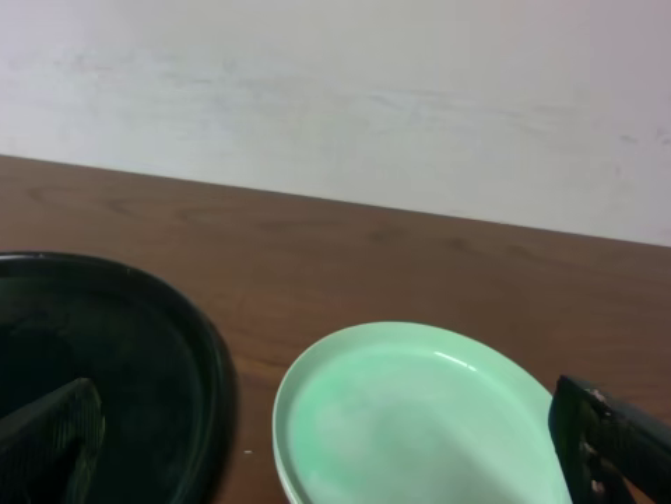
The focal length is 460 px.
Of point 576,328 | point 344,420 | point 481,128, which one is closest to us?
point 344,420

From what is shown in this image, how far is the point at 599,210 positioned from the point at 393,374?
421 mm

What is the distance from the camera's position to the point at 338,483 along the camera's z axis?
0.840 feet

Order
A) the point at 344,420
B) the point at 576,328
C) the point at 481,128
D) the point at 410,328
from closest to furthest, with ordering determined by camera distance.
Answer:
1. the point at 344,420
2. the point at 410,328
3. the point at 576,328
4. the point at 481,128

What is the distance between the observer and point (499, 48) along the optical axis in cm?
51.1

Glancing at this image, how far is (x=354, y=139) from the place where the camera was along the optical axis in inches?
22.64

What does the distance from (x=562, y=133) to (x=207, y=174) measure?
0.46 m

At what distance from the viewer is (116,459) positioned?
0.846 ft

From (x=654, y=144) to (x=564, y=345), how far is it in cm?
31.0

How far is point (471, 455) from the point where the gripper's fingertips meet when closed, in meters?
0.23

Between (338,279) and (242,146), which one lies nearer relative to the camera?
(338,279)

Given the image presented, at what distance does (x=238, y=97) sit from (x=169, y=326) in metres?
0.32

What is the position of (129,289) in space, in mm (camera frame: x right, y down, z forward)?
(-180, 32, 388)

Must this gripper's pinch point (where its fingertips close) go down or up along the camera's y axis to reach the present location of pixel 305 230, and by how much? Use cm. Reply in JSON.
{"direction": "up", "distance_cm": 6.0}

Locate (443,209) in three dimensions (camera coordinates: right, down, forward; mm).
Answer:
(144, -57, 612)

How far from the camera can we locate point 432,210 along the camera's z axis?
61.5 centimetres

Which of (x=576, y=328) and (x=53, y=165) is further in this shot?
(x=53, y=165)

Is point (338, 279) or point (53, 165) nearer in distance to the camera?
point (338, 279)

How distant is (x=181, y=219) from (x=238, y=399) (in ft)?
0.94

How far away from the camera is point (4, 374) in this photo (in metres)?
0.30

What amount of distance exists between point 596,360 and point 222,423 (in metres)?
0.31

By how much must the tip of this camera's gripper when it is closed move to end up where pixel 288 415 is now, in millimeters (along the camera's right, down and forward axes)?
(-26, 68, 190)

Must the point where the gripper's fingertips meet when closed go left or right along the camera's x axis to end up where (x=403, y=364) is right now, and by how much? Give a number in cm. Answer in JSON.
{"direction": "right", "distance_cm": 5.4}

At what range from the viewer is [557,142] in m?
0.56

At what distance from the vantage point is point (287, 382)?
0.29 m

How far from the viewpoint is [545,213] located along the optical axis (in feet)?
1.98

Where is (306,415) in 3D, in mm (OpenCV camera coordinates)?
(-19, 105, 291)
